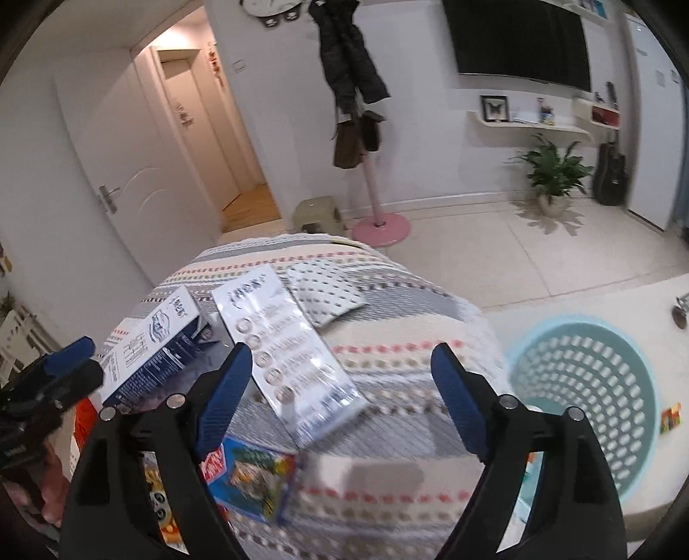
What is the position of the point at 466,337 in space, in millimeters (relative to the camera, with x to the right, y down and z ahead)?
(102, 47, 200)

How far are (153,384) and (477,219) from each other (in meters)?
1.74

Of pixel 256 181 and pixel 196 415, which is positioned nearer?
pixel 196 415

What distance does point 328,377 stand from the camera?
0.522ft

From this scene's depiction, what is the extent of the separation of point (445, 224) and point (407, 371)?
4.982 feet

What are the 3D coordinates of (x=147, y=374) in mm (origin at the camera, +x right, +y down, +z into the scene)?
(-152, 73, 155)

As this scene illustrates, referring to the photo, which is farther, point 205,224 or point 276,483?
point 205,224

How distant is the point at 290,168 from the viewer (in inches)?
64.50

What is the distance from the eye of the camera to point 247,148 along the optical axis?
9.316ft

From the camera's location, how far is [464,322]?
218mm

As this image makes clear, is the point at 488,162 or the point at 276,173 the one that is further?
the point at 276,173

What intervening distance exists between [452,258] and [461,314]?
46.89 inches

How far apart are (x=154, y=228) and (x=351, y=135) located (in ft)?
4.72

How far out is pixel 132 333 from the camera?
0.18m

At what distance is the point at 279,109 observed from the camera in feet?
4.45

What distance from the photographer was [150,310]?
0.34 metres

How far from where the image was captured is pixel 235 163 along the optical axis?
292.4 cm
